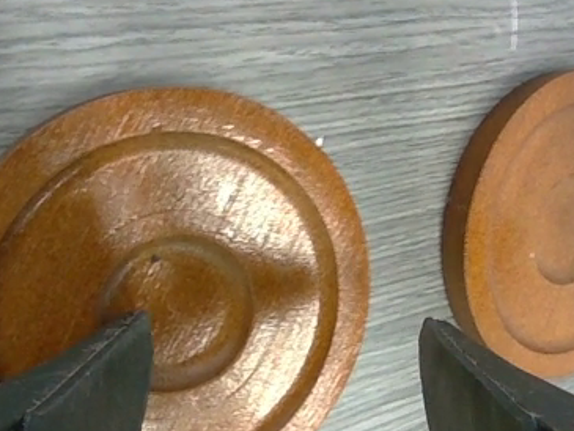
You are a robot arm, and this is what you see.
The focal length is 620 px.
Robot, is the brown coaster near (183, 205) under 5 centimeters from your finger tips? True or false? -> True.
